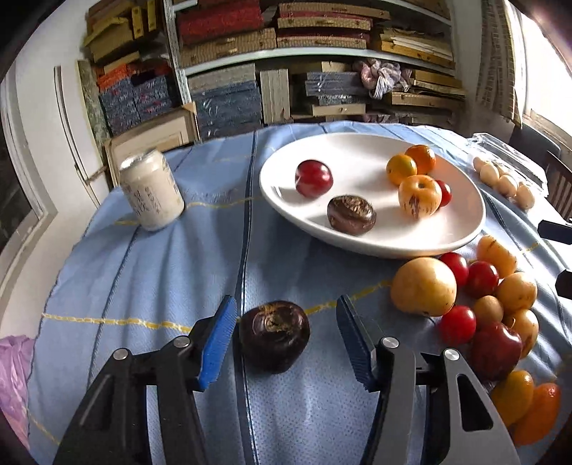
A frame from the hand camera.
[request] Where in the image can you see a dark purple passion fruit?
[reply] (274, 335)
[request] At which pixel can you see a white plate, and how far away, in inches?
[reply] (360, 244), 5.5 inches
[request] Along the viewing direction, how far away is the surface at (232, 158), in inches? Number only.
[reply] 14.6
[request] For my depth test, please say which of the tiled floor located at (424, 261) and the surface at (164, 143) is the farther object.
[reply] tiled floor not found
